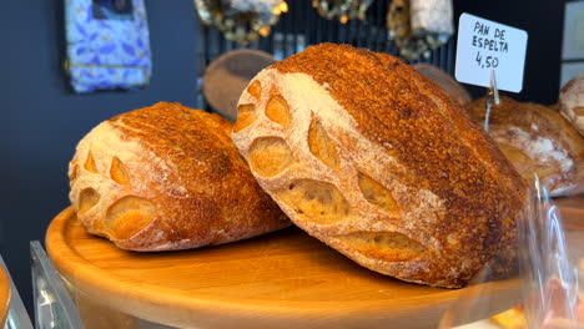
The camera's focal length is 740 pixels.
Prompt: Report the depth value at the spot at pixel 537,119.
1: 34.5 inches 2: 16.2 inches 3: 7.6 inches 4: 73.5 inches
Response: 1

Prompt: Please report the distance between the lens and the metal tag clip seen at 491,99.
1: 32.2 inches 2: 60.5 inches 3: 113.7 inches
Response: 1

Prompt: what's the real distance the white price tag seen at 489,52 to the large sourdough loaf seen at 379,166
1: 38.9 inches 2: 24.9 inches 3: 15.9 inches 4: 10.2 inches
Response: 4

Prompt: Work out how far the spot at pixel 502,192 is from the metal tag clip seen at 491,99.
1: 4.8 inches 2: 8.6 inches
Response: 2

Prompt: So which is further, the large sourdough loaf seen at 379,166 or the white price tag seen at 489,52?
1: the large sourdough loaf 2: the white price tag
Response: 2

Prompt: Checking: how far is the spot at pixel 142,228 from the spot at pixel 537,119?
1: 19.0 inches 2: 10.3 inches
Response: 1

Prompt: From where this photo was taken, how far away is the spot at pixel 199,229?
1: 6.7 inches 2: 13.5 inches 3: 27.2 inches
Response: 3

